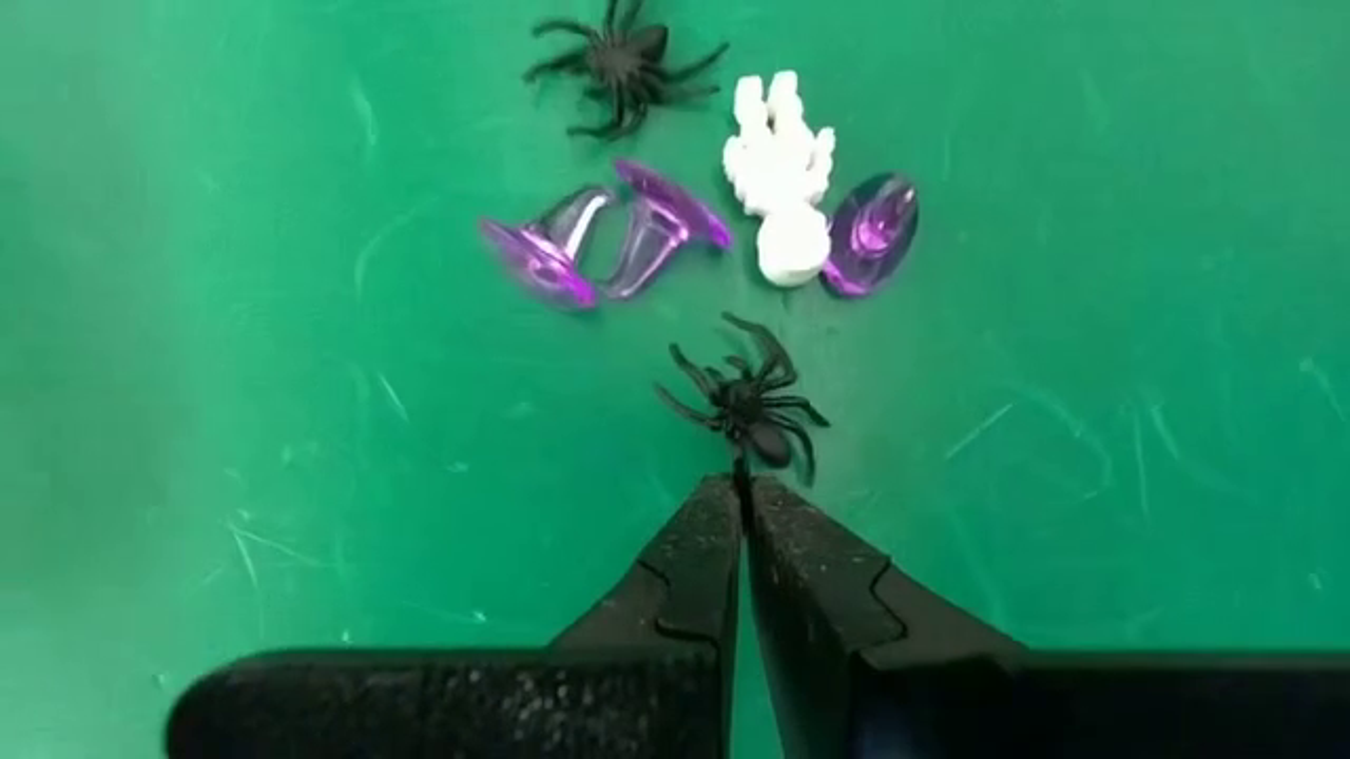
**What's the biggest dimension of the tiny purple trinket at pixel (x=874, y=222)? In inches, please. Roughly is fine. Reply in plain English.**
Around 1 in long.

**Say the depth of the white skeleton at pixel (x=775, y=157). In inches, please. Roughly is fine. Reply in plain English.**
Looks like 5 in.

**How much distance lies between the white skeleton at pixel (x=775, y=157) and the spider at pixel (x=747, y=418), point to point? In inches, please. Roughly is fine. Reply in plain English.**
About 2 in, straight-line.

